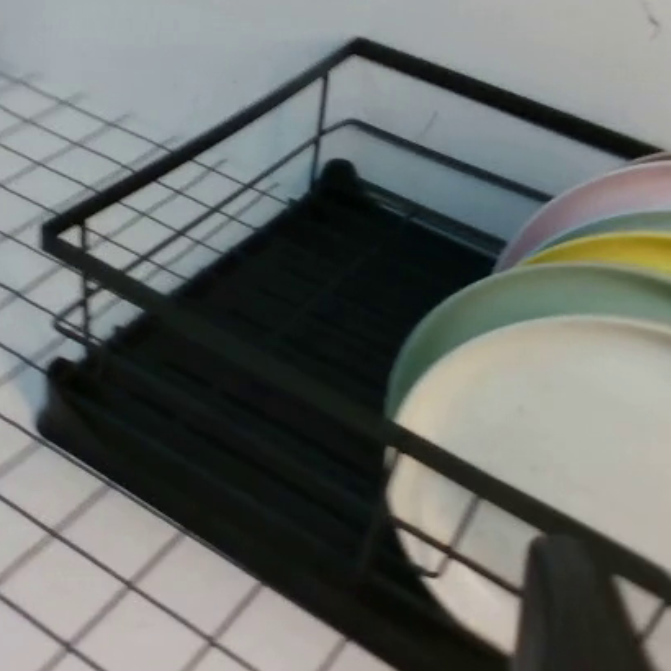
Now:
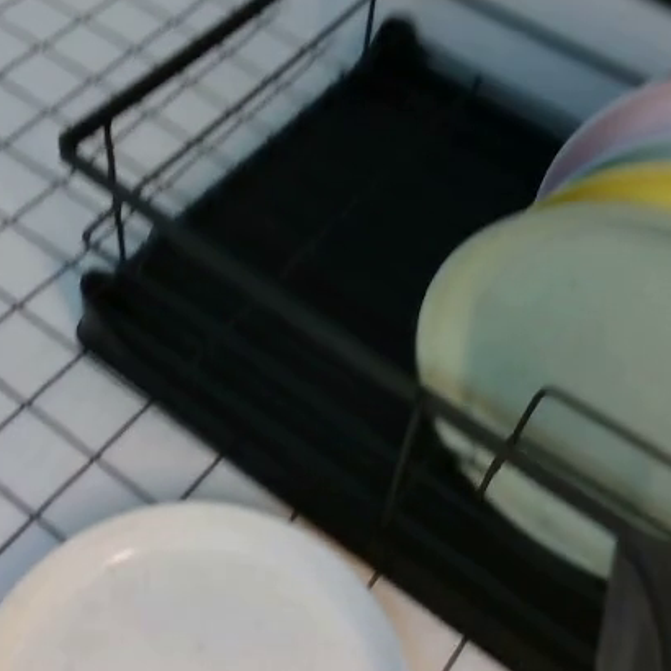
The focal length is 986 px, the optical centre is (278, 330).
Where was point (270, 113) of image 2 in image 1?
[224, 236]
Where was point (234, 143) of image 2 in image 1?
[191, 259]
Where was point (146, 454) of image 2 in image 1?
[106, 531]
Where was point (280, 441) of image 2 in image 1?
[245, 512]
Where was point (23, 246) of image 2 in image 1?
out of view
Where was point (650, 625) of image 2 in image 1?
on the gripper
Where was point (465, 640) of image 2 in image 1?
out of view
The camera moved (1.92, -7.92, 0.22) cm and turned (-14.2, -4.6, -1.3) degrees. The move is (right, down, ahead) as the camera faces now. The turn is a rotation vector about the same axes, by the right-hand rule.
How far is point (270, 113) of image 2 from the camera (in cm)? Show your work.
Match in image 1: (224, 236)
Lens distortion: small
Corrected for the turn = (224, 236) rotated by (14.2, 4.6, 1.3) degrees = (308, -22)
Shift in y = -22 - 113 = -135 px
Pixels from centre = -22 - 330 = -352 px
Depth = (focal length * move down - pixels from centre * move ahead) / shift = (986 * (-7.92) - (-352) * 0.22) / (-135) = (-7809.12 - (-77.44)) / (-135) = -7731.68 / (-135) = 57.3 cm
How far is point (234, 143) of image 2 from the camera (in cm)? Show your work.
Match in image 1: (191, 259)
Lens distortion: small
Corrected for the turn = (191, 259) rotated by (14.2, 4.6, 1.3) degrees = (273, 3)
Shift in y = 3 - 143 = -140 px
Pixels from centre = 3 - 330 = -327 px
Depth = (focal length * move down - pixels from centre * move ahead) / shift = (986 * (-7.92) - (-327) * 0.22) / (-140) = (-7809.12 - (-71.94)) / (-140) = -7737.18 / (-140) = 55.3 cm
